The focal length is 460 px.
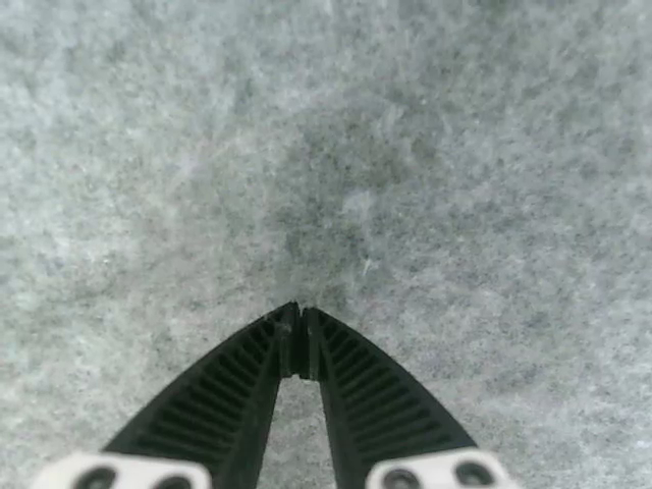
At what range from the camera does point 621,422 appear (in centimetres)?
14.8

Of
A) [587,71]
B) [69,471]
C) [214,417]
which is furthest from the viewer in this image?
[587,71]

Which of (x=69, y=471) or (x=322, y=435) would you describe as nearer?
(x=69, y=471)

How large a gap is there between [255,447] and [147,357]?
0.198ft

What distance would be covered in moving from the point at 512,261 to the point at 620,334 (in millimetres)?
42

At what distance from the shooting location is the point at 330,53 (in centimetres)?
12.0

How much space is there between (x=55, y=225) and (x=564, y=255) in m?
0.145

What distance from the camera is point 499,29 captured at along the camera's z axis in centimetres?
12.1

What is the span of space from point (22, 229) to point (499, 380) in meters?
0.148

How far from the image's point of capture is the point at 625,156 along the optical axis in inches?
5.03

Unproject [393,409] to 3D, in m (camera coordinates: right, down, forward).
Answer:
(0.015, 0.034, 0.094)

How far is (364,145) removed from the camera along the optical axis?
0.415 ft

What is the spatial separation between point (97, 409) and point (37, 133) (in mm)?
85

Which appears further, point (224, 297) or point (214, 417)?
point (224, 297)

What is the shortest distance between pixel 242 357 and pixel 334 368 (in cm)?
2.2

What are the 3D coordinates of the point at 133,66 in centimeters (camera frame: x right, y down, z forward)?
(-4.8, -4.5, 12.0)

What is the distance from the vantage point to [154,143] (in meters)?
0.125

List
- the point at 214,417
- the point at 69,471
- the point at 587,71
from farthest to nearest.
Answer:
the point at 587,71
the point at 214,417
the point at 69,471

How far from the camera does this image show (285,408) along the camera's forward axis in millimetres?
147

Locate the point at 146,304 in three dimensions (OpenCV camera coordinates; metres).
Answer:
(-0.052, 0.019, 0.137)

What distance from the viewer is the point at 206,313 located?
0.452 ft

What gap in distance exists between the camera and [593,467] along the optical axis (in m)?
0.152

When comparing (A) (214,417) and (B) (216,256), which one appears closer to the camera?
(A) (214,417)
